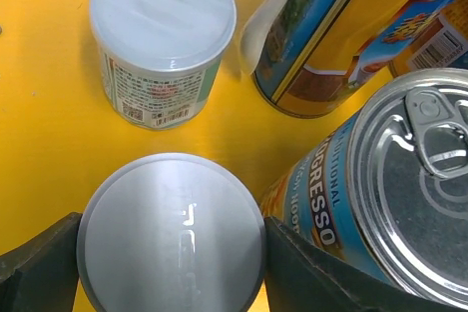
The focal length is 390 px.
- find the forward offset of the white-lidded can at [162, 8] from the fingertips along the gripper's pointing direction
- Estimated 3.5 in.
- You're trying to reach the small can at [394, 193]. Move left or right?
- Looks like right.
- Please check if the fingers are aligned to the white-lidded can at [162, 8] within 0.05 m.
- yep
